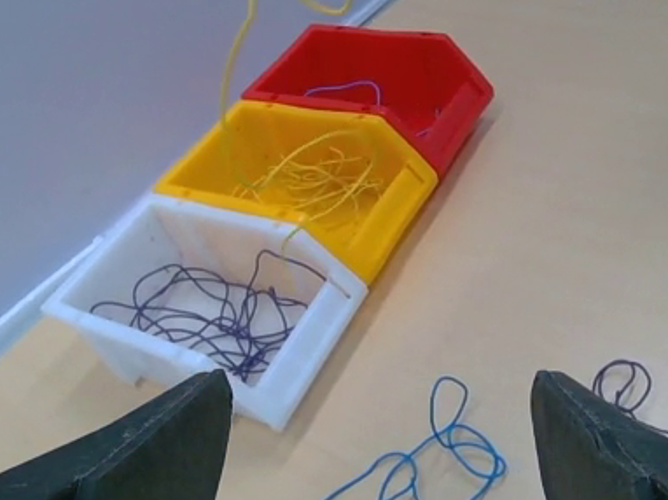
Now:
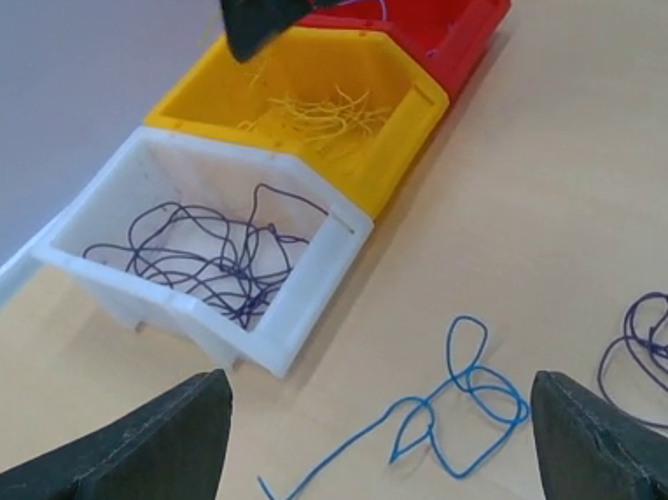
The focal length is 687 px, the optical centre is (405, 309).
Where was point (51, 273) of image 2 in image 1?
[54, 328]
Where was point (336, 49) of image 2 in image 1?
[335, 131]
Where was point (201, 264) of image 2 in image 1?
[203, 324]
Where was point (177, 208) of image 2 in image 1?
[179, 270]
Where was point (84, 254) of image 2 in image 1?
[91, 310]
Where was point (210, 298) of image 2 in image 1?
[214, 354]
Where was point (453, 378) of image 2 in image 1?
[436, 435]
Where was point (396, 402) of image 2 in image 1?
[381, 457]
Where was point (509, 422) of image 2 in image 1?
[487, 477]
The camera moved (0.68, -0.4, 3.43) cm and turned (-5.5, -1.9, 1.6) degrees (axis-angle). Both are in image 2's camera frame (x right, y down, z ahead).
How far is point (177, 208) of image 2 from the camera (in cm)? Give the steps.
Match in image 1: (179, 270)
Lens distortion: small
Without the rotation = (179, 270) rotated by (5.5, 1.9, -1.6) degrees = (200, 210)
Shift in x = 200 − 177 = 23 px
Pixels from centre = 200 − 405 = -205 px
Depth = (focal length × move right − pixels from centre × move ahead) ÷ shift = (687 × 0.68 − (-205) × 3.43) ÷ 23 = (467.16 − (-703.15)) ÷ 23 = 1170.31 ÷ 23 = 50.9 cm
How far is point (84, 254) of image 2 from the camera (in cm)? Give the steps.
Match in image 1: (91, 310)
Lens distortion: small
Without the rotation = (91, 310) rotated by (5.5, 1.9, -1.6) degrees = (116, 253)
Shift in x = 116 − 84 = 32 px
Pixels from centre = 116 − 405 = -289 px
Depth = (focal length × move right − pixels from centre × move ahead) ÷ shift = (687 × 0.68 − (-289) × 3.43) ÷ 32 = (467.16 − (-991.27)) ÷ 32 = 1458.43 ÷ 32 = 45.6 cm
